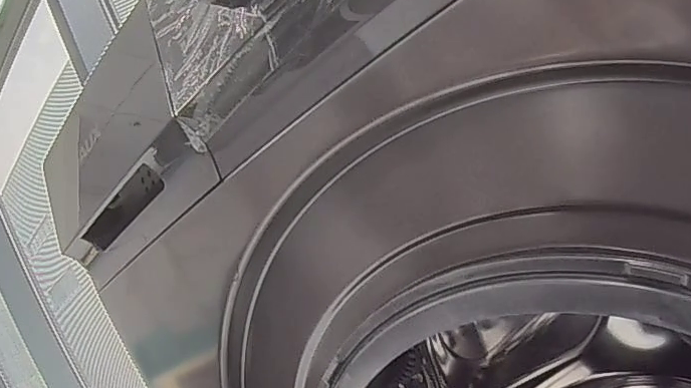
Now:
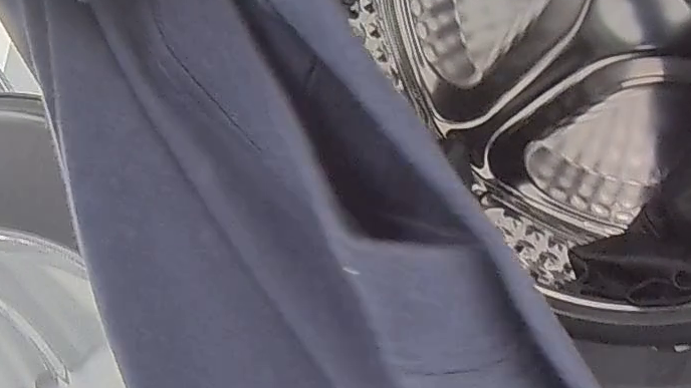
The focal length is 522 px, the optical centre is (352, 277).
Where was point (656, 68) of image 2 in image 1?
[652, 377]
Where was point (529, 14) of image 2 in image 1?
[541, 320]
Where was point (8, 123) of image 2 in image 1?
out of view
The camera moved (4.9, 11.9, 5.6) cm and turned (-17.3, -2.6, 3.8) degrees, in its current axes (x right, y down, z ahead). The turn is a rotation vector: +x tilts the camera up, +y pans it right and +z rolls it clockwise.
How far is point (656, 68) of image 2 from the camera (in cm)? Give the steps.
Same point in image 1: (652, 377)
Lens distortion: too large to triangulate
Estimated depth ≈ 39.3 cm
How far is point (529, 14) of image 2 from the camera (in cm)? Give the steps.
Same point in image 1: (541, 320)
Lens distortion: too large to triangulate
Estimated depth ≈ 43.3 cm
